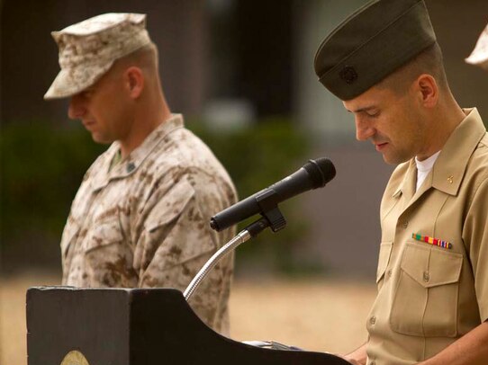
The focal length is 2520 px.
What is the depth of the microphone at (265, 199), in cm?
645.7
